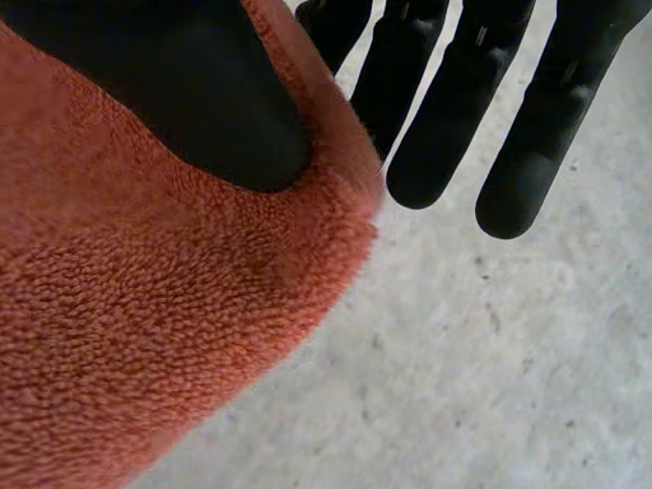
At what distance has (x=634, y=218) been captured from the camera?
796 mm

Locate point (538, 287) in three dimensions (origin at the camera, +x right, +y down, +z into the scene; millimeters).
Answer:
(297, 60, 690)

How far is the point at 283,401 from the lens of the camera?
533 mm

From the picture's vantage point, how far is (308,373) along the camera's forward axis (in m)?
0.549

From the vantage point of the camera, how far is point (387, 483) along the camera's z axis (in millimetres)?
554

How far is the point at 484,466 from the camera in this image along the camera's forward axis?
23.65 inches

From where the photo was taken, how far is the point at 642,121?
859mm

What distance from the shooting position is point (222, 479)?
1.630 ft

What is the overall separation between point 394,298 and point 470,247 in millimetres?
139

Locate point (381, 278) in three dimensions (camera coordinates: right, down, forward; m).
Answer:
(0.067, 0.040, 0.605)

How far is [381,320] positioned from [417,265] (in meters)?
0.086

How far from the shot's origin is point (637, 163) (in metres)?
0.829

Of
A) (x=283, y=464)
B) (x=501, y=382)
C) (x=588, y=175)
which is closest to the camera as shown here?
(x=283, y=464)

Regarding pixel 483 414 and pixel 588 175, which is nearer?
pixel 483 414

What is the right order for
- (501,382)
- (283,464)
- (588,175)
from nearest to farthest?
(283,464) → (501,382) → (588,175)

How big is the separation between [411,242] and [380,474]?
26.9cm

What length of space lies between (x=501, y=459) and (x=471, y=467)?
45mm

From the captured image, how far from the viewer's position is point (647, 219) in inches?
31.80

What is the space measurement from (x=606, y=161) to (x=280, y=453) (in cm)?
68.1

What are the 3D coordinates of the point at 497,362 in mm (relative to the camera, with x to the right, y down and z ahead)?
(220, 151, 639)

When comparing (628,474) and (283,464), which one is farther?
(628,474)

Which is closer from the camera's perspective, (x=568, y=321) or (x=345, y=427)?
(x=345, y=427)

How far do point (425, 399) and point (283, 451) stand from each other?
0.177m
